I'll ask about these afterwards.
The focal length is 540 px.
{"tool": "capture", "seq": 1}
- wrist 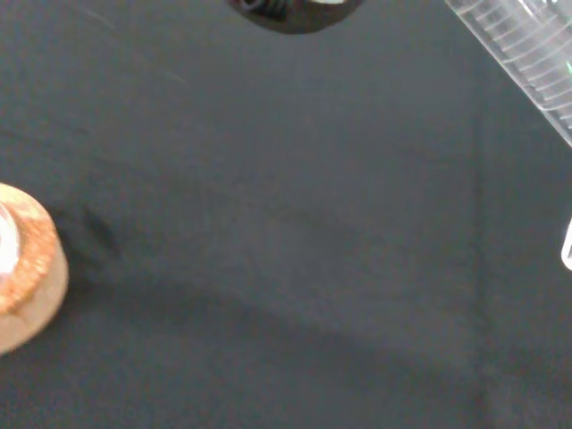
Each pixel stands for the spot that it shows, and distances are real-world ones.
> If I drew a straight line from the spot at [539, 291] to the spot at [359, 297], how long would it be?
Looks like 4.5 in.
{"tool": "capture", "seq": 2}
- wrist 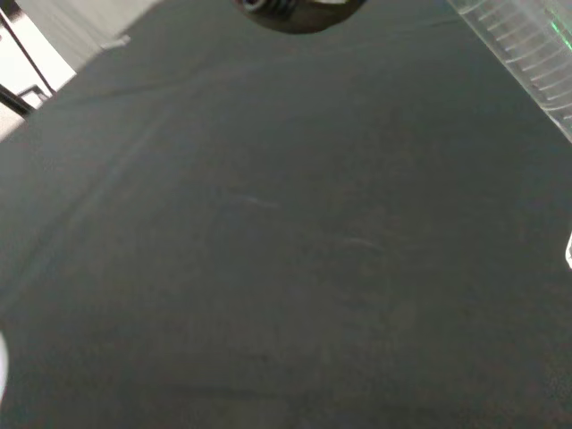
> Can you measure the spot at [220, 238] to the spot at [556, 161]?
Looks like 7.7 in.
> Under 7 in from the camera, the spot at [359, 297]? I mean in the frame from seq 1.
no
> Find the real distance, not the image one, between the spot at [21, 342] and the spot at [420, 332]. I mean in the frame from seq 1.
Roughly 7.8 in in a straight line.
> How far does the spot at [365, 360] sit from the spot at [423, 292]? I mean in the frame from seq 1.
That's roughly 2.3 in.
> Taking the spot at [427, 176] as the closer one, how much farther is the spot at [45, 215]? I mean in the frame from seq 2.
5.4 in, approximately.
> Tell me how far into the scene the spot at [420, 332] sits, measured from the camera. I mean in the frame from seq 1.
Looks like 11.5 in.
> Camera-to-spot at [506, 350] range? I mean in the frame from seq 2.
About 8.6 in.
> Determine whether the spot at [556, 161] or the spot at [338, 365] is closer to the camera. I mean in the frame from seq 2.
Pretty sure it's the spot at [338, 365].
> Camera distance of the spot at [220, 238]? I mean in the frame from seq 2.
It's roughly 13.5 in from the lens.
